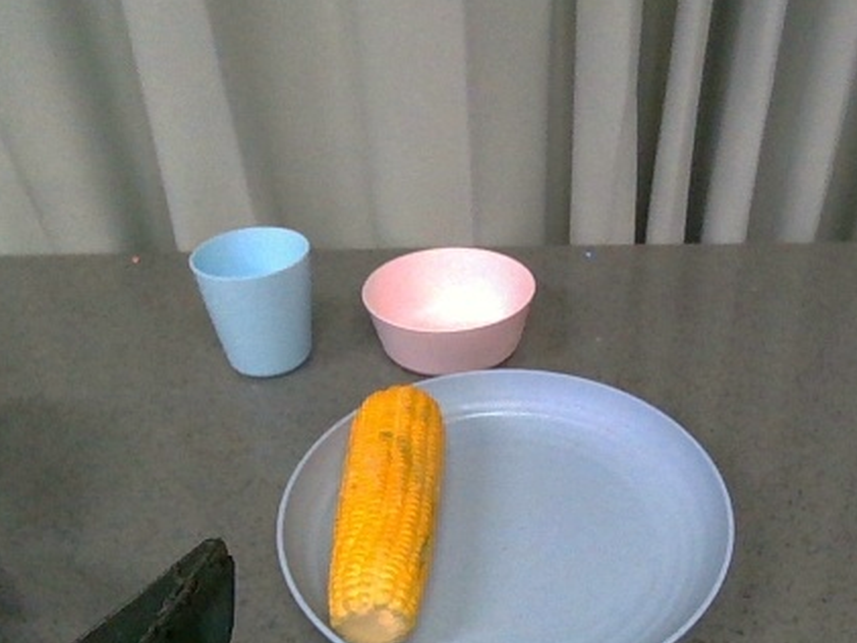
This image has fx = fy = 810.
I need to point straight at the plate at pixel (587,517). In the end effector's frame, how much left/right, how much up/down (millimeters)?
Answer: Move 38 mm to the right and 210 mm down.
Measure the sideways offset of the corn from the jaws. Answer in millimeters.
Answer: Around 60 mm to the left.
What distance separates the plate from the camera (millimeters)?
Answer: Depth: 428 mm.
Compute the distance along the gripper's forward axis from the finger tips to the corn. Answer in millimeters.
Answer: 202 mm forward.
